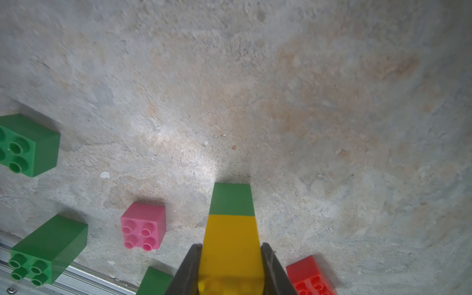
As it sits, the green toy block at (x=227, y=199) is 0.034 m tall.
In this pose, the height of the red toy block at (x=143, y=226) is 0.020 m.
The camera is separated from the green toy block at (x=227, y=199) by 0.118 m.
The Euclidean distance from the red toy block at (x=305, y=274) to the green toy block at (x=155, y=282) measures 0.158 m.
